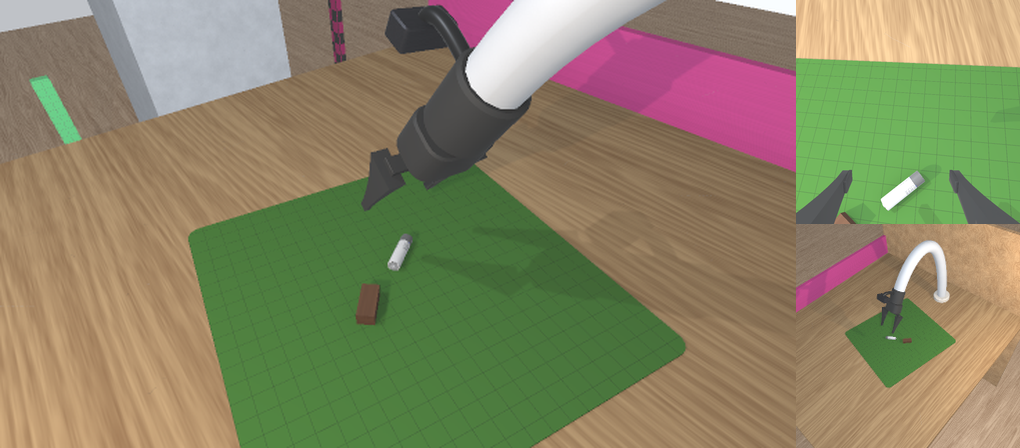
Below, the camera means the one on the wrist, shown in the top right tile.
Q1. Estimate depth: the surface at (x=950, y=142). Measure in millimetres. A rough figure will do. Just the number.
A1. 246

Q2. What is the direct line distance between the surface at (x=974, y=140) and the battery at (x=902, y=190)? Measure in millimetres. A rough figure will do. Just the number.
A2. 102

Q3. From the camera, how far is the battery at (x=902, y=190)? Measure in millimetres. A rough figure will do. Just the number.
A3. 215

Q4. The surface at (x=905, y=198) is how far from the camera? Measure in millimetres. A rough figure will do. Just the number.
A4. 226

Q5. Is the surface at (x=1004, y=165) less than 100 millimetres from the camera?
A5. No.

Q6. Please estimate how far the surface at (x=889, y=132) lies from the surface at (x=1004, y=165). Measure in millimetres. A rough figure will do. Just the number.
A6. 136

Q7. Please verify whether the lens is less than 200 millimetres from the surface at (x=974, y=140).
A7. No.

